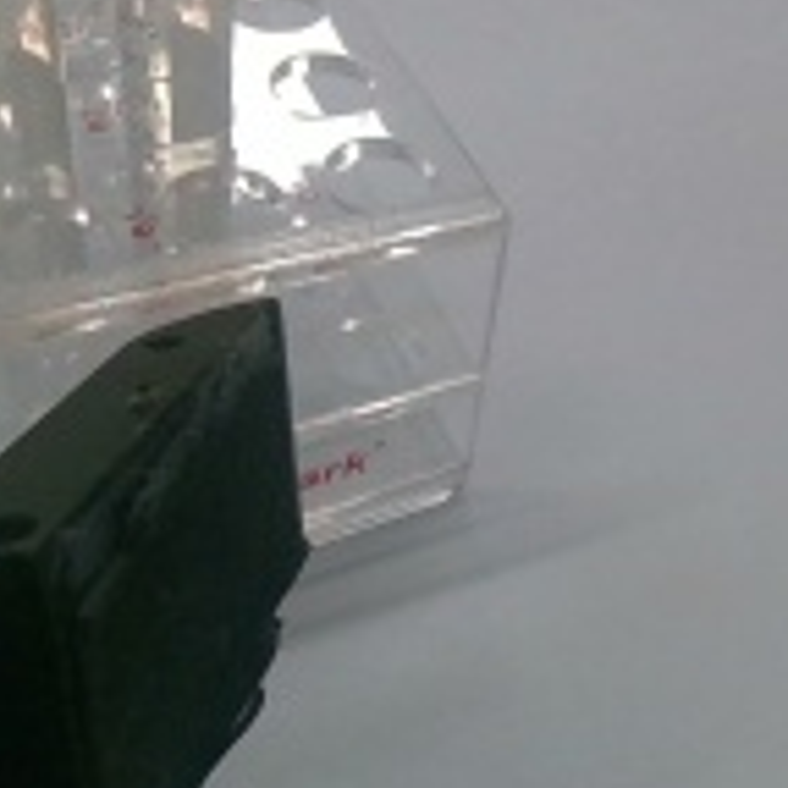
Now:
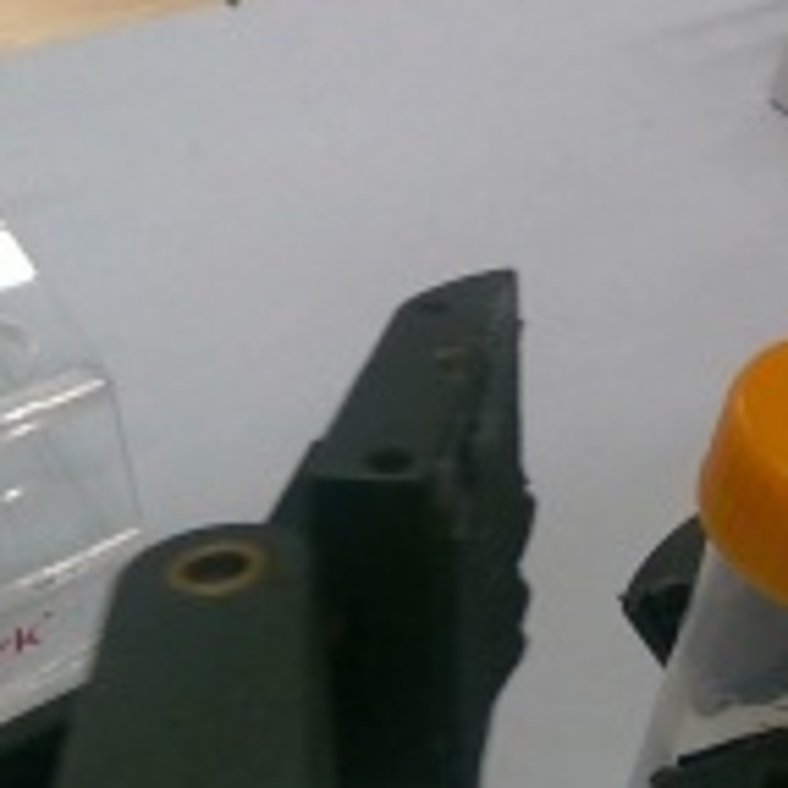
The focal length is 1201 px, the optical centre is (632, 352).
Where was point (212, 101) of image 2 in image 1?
out of view
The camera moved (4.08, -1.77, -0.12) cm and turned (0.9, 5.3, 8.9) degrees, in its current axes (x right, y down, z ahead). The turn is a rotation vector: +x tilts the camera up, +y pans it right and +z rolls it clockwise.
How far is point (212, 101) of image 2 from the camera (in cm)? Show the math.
Match in image 1: out of view, so can't triangulate
Estimated depth ≈ 35.3 cm
